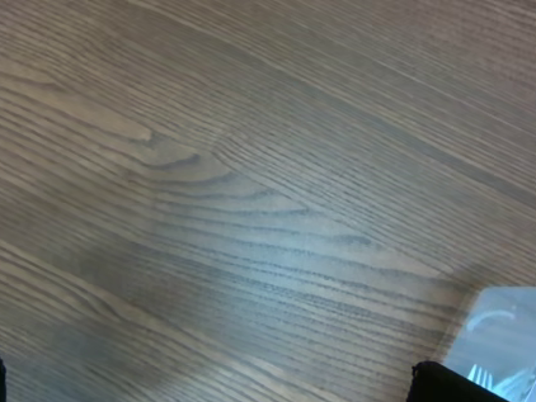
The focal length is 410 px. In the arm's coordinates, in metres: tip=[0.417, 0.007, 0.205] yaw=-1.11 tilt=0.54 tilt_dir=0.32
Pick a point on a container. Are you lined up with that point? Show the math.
Container: pixel (532, 349)
Spot straight below the gripper: (184, 298)
Error right in the image ≈ 0.202 m
Error up in the image ≈ -0.023 m
Image right, in the arm's axes = (cos(yaw), sin(yaw)) = (cos(-1.11), sin(-1.11)) = (0.445, -0.896)
Image up, in the arm's axes = (-sin(yaw), cos(yaw)) = (0.896, 0.445)
Move = error right × image right + error up × image up = 0.202 × (0.445, -0.896) + (-0.023) × (0.896, 0.445) = (0.069, -0.191) m
Goal = tip + move = (0.417, 0.007) + (0.069, -0.191) = (0.486, -0.184) m
Distance to move = √(0.069² + (-0.191)²) = 0.203 m
Lined up (within 0.02 m)? 0.203 ≥ 0.02, so no
